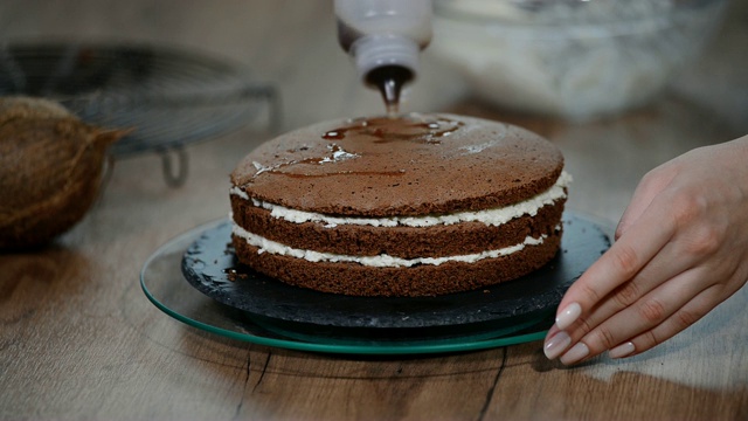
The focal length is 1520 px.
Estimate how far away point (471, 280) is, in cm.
96.3
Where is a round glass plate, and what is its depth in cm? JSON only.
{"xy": [375, 317], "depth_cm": 92.0}
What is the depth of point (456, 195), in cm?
94.3
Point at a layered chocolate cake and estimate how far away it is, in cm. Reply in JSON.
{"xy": [399, 206], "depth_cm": 93.7}
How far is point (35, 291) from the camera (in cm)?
109.2
